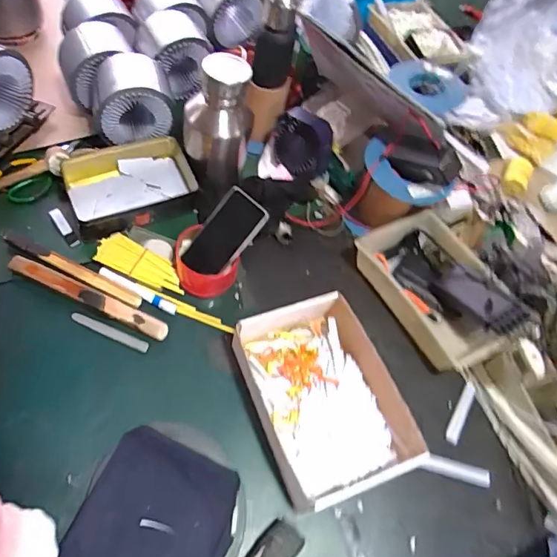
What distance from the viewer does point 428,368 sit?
0.75m

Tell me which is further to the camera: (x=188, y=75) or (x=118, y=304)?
(x=188, y=75)

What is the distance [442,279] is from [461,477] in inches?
11.67

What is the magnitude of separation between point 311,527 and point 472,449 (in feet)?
0.85

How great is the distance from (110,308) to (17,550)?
0.35 m

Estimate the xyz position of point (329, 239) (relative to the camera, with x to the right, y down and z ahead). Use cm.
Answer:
(8.7, -7.5, 82.6)

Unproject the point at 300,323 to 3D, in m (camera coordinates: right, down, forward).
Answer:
(0.029, 0.069, 0.747)

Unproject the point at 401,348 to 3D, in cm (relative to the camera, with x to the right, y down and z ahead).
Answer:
(19.2, 10.8, 77.0)

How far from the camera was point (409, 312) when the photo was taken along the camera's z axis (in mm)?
761

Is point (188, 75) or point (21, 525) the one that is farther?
point (188, 75)

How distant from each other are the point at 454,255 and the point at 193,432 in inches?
20.40

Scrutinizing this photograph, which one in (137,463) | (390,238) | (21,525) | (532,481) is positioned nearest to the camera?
(21,525)

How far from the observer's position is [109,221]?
2.280 feet

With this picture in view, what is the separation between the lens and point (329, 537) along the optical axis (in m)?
0.61

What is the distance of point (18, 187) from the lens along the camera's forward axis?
2.436 ft

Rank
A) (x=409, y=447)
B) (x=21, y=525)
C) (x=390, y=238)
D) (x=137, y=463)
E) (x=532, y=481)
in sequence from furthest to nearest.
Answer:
1. (x=390, y=238)
2. (x=532, y=481)
3. (x=409, y=447)
4. (x=137, y=463)
5. (x=21, y=525)

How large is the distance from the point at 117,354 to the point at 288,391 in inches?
10.34

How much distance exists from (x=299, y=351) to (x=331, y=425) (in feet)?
0.36

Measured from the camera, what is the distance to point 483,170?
90.2 cm

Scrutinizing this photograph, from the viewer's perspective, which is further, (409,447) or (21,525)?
(409,447)

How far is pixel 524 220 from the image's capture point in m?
0.92

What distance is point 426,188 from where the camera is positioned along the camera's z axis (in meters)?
0.76

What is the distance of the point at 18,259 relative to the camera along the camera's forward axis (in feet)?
2.16
